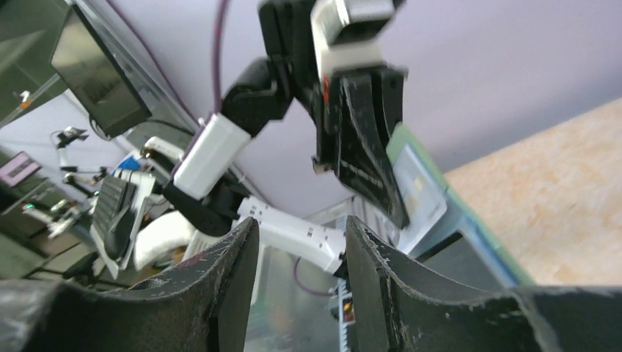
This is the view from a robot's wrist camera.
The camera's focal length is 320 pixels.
Comparing how far point (125,18) and point (181,295) are from the camera, the farther is point (125,18).
distance from point (481,103) to point (181,295) is roughly 31.1 inches
Straight-line distance, point (324,64) to point (28,104): 154.2 inches.
